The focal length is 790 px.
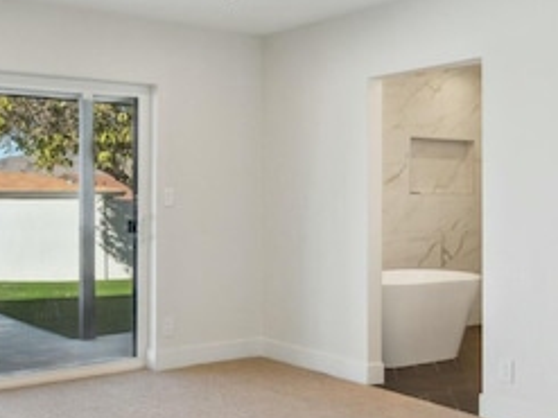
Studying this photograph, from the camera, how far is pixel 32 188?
499cm

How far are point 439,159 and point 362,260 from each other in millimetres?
2339

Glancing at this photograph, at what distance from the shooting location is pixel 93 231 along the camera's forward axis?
5278 mm

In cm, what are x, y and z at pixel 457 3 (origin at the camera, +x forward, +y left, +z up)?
(460, -100, 118)

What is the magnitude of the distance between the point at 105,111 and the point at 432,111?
10.2ft

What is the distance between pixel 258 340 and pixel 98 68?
237cm

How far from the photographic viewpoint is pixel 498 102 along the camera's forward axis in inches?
174

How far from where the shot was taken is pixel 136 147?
5.47 meters

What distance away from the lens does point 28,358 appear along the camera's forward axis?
503cm

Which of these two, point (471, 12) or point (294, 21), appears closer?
point (471, 12)

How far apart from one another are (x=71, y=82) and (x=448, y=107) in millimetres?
3577

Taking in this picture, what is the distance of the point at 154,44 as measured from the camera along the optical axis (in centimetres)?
543

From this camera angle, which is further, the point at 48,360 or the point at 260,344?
the point at 260,344

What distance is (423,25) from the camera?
4.80 m

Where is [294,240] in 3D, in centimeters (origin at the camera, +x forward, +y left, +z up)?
(578, -10, -23)

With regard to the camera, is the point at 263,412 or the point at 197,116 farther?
the point at 197,116

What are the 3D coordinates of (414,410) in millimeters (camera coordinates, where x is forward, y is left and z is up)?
(4578, -757, -1144)

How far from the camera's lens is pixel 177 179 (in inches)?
219

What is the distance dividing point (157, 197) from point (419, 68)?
1959mm

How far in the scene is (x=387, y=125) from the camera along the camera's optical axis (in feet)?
22.1

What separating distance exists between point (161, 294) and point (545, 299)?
8.33 ft
